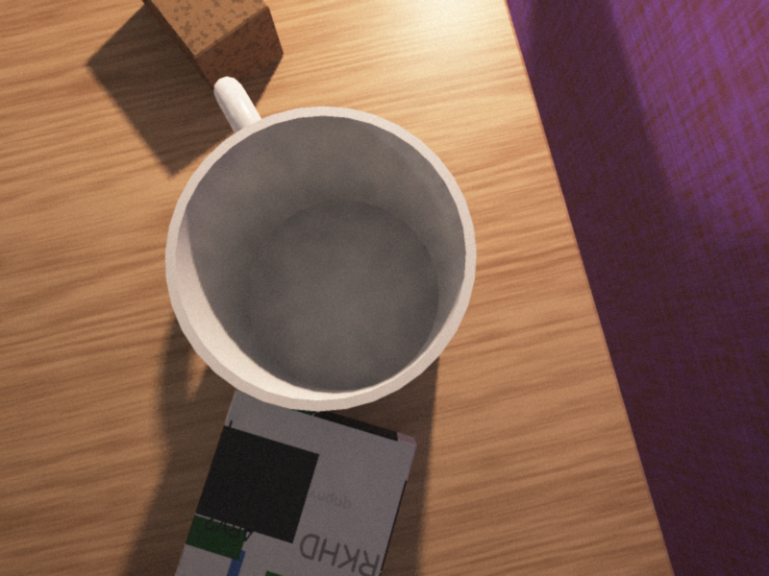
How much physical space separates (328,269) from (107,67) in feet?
0.481

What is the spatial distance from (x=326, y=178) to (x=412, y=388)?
0.098 metres

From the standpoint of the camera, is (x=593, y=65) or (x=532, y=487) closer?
(x=532, y=487)

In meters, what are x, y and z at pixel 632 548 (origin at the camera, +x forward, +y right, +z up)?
(0.237, 0.104, -0.110)

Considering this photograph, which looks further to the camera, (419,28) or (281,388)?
(419,28)

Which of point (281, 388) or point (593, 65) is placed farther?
point (593, 65)

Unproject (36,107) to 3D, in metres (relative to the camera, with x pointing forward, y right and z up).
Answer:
(0.267, -0.165, 0.086)

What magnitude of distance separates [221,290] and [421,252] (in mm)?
90

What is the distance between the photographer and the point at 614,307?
0.385 meters

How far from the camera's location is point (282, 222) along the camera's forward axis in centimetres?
25.3

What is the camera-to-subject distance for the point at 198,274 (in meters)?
0.184

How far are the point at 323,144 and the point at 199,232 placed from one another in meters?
0.051

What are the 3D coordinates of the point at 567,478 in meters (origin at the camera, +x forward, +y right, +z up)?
(0.241, 0.078, -0.082)

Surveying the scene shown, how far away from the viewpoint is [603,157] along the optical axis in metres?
0.351

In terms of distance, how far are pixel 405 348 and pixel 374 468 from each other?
0.054 meters

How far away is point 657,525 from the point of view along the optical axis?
0.781ft

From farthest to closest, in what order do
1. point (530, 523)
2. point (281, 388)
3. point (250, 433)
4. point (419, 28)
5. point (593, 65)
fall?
point (593, 65) > point (419, 28) > point (530, 523) > point (250, 433) > point (281, 388)

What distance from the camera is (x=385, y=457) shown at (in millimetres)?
215

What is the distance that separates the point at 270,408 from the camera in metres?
0.218

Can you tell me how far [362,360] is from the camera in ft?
0.802

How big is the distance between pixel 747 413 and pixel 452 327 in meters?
0.192

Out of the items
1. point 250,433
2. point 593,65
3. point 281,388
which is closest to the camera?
point 281,388

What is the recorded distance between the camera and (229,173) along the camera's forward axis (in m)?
0.181
